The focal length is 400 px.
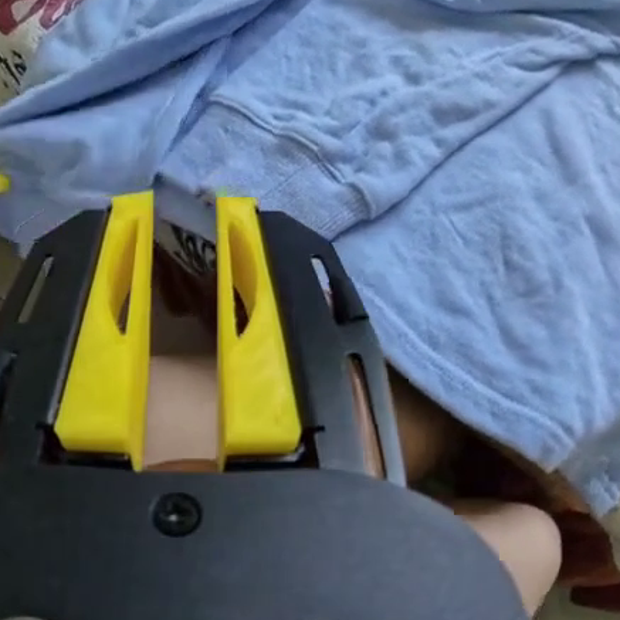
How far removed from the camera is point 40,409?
5.8cm

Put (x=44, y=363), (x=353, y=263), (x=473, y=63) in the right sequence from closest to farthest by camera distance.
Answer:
(x=44, y=363)
(x=353, y=263)
(x=473, y=63)

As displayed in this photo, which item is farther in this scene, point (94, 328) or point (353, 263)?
point (353, 263)

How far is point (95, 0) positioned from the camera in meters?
0.325

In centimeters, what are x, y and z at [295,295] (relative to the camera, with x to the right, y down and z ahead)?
(-0.3, -0.3, 8.8)

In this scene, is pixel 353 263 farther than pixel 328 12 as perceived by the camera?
No

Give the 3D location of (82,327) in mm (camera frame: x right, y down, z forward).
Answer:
(-44, 5, 70)

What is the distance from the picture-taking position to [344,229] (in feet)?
0.836

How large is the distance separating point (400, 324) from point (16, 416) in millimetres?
213

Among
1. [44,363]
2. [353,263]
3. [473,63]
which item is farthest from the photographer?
[473,63]

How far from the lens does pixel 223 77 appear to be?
0.291 meters

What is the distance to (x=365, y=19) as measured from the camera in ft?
1.055

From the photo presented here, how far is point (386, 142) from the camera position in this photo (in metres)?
0.272

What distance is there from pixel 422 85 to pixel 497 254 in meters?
0.144

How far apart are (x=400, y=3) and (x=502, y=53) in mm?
110

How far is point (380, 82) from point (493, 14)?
0.551 ft

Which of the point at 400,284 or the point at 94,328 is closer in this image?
the point at 94,328

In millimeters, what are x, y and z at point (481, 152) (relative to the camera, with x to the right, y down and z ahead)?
(138, -110, 288)

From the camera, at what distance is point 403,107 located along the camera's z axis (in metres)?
0.283

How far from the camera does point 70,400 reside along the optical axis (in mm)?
61

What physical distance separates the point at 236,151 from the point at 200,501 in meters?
0.261

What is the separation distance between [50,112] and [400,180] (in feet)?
0.943

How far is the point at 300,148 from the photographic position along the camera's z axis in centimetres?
26.6
